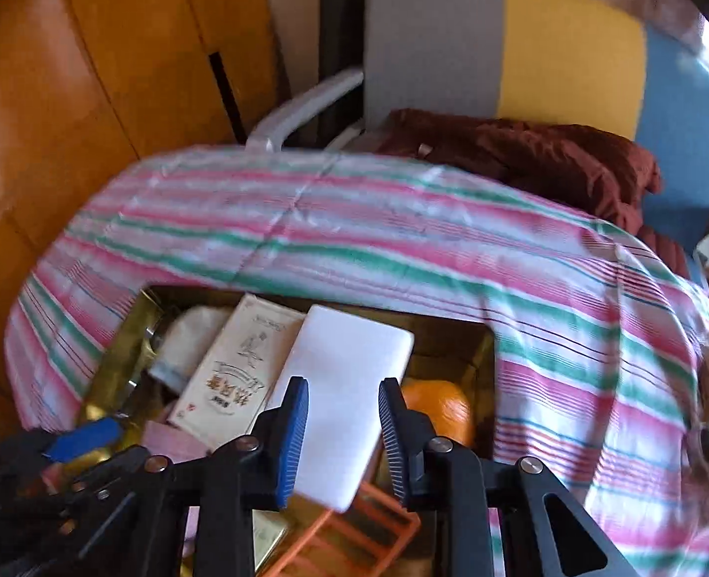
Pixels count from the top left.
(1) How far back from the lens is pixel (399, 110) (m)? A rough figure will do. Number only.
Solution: 0.73
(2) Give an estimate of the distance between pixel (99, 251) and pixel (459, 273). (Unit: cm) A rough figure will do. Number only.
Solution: 48
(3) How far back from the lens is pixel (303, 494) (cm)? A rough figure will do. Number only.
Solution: 12
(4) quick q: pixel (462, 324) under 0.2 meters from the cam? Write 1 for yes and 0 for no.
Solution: 1
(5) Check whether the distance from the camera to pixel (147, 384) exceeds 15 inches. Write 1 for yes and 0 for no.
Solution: 0
